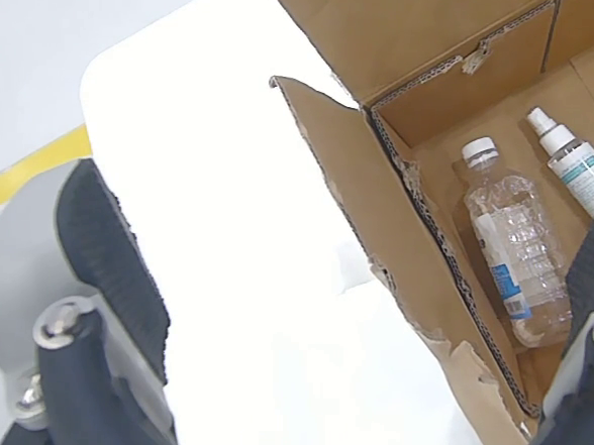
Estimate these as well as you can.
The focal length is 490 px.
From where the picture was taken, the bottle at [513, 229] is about 41.3 cm away.
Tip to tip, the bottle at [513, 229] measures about 18.5 cm.
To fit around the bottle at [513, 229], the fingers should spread 6.2 cm.
